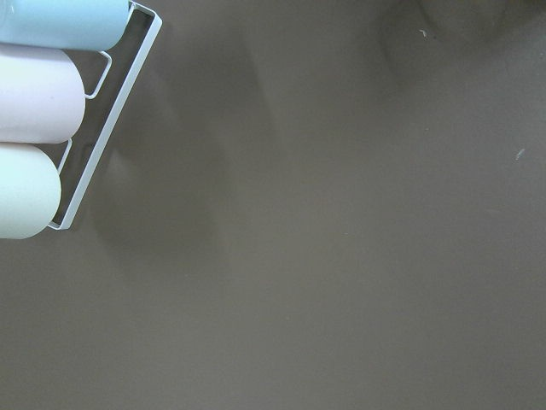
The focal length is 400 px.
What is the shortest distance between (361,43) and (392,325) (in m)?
0.250

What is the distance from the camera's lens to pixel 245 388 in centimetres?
36.4

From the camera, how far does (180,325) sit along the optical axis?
372 mm

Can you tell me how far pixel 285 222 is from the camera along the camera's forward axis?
1.182ft

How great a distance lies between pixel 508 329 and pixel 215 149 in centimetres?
30.1

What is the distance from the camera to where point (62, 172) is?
38.1 centimetres

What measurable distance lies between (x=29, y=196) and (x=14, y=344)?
0.752 ft

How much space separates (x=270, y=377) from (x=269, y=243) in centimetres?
12.2

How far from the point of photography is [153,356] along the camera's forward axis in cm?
37.5

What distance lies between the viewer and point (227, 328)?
367mm

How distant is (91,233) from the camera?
38.3 cm

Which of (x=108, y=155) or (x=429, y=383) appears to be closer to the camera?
(x=429, y=383)

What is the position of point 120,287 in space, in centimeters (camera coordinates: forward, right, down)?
(37.9, -14.6, 7.6)

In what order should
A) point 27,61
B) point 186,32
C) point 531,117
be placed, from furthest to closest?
point 186,32, point 531,117, point 27,61

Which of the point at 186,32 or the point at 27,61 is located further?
the point at 186,32

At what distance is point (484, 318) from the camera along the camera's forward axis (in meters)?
0.341

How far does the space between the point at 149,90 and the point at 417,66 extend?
24.4 centimetres

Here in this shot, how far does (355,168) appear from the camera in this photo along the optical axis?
35.2cm

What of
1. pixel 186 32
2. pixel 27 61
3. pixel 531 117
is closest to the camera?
pixel 27 61

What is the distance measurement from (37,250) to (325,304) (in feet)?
0.931

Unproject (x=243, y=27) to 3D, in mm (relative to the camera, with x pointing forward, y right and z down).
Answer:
(359, -27, -162)

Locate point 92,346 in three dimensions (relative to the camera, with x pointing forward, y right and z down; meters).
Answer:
(0.382, -0.174, 0.134)

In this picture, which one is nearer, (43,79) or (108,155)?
(43,79)
